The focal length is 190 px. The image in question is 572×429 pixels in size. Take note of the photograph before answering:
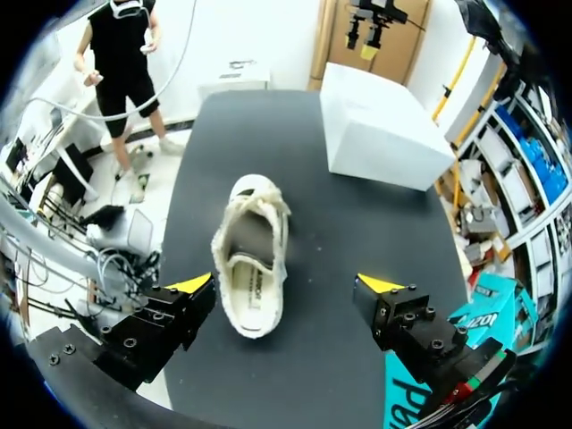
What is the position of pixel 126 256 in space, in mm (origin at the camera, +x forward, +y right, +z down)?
(736, -865, 240)

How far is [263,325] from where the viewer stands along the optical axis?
222mm

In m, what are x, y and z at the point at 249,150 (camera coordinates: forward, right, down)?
(0.419, -0.083, -0.142)

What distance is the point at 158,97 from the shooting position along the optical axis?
1.185 meters

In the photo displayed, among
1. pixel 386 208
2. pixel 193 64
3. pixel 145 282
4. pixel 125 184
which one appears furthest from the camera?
pixel 125 184

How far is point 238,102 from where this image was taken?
529 millimetres

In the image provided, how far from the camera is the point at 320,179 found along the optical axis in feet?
1.293

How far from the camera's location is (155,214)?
107.9cm

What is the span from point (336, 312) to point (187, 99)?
1.802 meters

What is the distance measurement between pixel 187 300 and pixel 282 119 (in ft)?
1.692

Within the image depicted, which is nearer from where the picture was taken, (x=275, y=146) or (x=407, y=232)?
(x=407, y=232)

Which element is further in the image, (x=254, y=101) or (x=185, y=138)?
(x=185, y=138)

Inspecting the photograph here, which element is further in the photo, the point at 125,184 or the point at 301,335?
the point at 125,184

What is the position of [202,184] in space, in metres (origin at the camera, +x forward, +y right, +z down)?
(0.364, -0.173, -0.057)

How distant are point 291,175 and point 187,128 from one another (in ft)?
5.282

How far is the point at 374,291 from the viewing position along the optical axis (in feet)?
0.252

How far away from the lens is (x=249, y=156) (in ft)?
1.345

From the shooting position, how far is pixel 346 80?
39.5cm

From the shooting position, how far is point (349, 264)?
31.0 cm

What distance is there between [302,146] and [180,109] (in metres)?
1.568

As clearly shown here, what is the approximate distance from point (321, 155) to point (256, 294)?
33.5 centimetres

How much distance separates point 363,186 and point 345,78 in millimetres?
312

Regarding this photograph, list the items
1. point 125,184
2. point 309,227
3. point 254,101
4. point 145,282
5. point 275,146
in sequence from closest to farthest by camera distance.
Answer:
point 309,227
point 275,146
point 254,101
point 145,282
point 125,184
